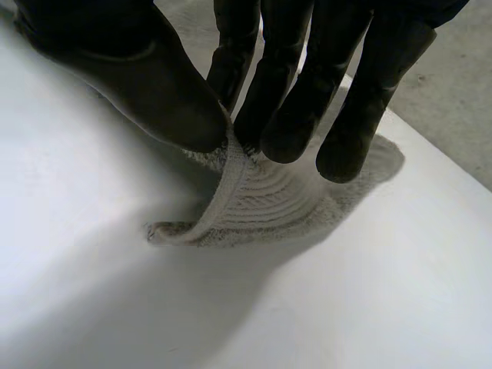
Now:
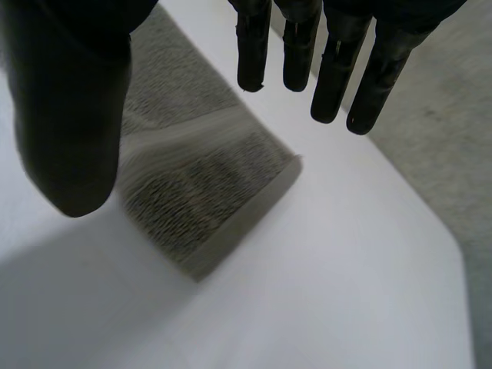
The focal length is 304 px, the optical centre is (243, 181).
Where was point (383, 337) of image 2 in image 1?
out of view
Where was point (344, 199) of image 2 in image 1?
[463, 236]
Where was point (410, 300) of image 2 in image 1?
out of view
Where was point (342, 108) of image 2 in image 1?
[428, 141]
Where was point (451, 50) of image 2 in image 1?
out of view
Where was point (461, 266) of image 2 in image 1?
out of view
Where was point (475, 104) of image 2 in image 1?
out of view
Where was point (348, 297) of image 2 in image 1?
out of view
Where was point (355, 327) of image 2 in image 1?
out of view
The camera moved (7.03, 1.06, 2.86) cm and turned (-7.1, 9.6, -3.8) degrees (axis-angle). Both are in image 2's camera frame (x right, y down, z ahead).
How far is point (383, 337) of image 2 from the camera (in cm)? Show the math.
Match in image 1: out of view, so can't triangulate
Depth by eye ≈ 28.4 cm
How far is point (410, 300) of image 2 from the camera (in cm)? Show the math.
Match in image 1: out of view, so can't triangulate
Depth by eye ≈ 34.7 cm
